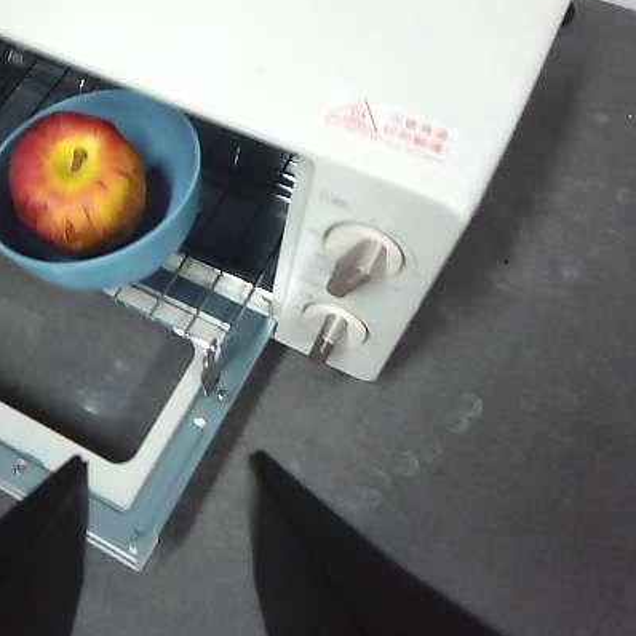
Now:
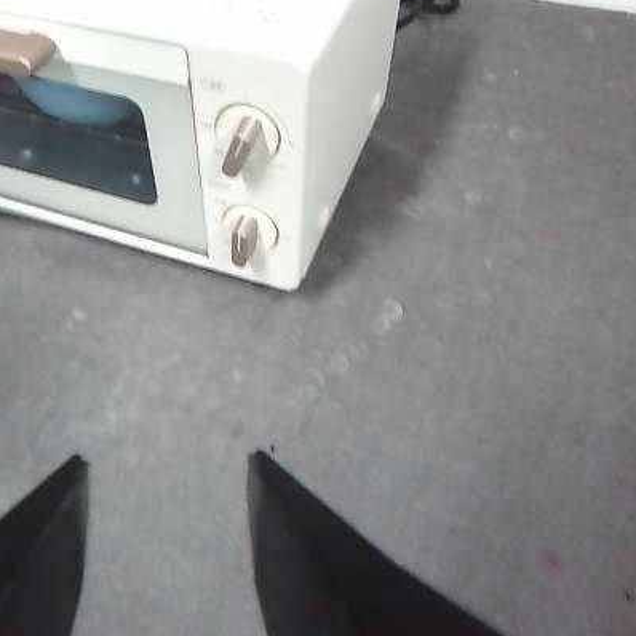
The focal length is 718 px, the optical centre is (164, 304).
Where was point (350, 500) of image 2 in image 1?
hidden
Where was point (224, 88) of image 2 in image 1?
[349, 208]
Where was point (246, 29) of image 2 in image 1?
[395, 141]
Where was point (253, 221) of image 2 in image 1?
[343, 324]
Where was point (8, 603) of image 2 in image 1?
on the gripper
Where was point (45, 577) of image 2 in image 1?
on the gripper
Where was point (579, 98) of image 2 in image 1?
out of view
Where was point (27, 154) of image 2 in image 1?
hidden
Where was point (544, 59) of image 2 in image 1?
out of view
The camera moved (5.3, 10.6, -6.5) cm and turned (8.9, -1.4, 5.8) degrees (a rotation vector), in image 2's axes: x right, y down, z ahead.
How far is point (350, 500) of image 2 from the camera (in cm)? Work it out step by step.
Match in image 1: hidden, so can't triangulate
Depth: about 41.7 cm
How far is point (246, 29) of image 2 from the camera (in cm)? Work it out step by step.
Match in image 1: (395, 141)
Lens distortion: small
Corrected for the turn = (395, 141) rotated by (-8.9, 1.4, -5.8) degrees = (397, 231)
Parallax in y = 231 - 29 = 202 px
Pixels from centre = 231 - 304 = -73 px
Depth = (focal length * move down - pixels from centre * move ahead) / parallax = (718 * 10.6 - (-73) * (-6.5)) / 202 = (7610.8 - 474.5) / 202 = 7136.3 / 202 = 35.3 cm
